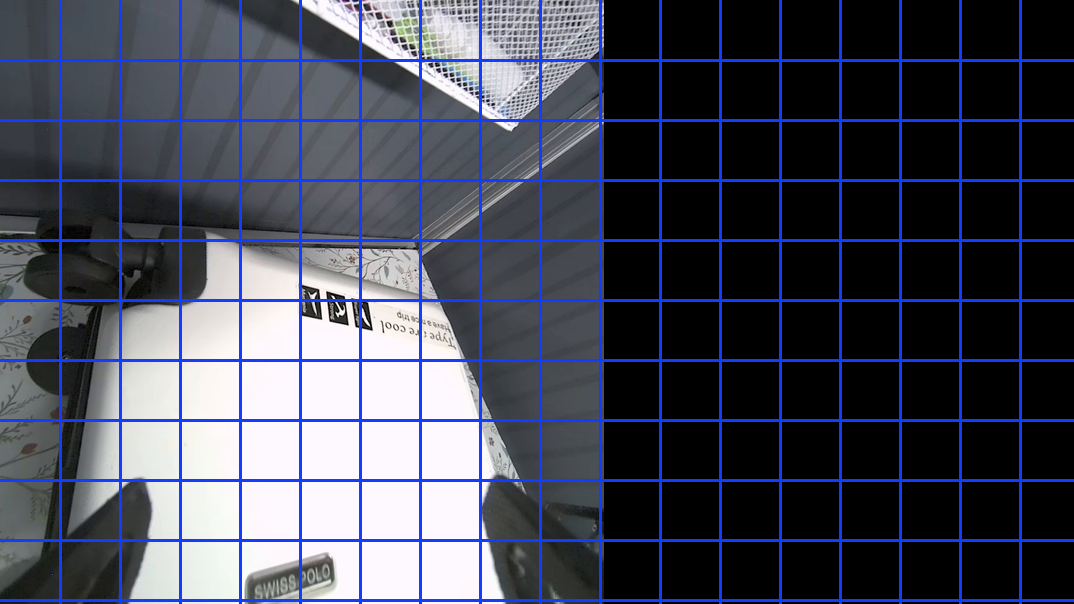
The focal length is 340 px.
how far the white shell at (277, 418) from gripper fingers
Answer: Around 131mm, I'd say.
